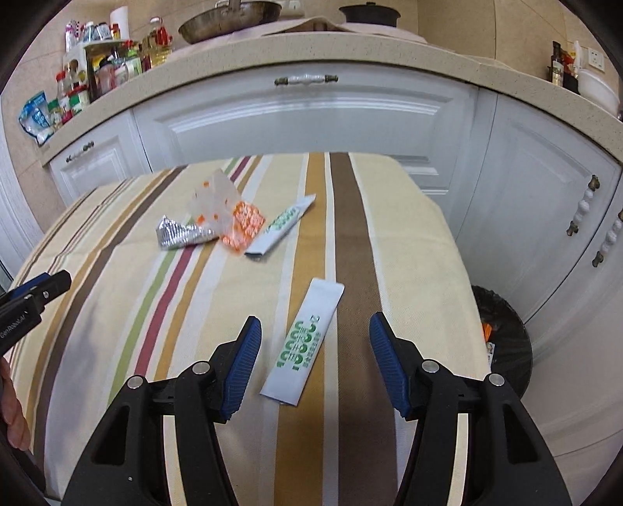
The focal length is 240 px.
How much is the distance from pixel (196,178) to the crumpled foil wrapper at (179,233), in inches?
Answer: 6.7 in.
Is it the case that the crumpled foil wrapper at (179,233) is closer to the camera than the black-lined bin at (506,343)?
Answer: Yes.
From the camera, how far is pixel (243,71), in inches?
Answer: 12.9 in.
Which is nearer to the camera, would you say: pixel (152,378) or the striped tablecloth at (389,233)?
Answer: Pixel (152,378).
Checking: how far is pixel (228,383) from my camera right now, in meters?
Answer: 0.073 m.
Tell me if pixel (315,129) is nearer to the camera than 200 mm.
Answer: No.
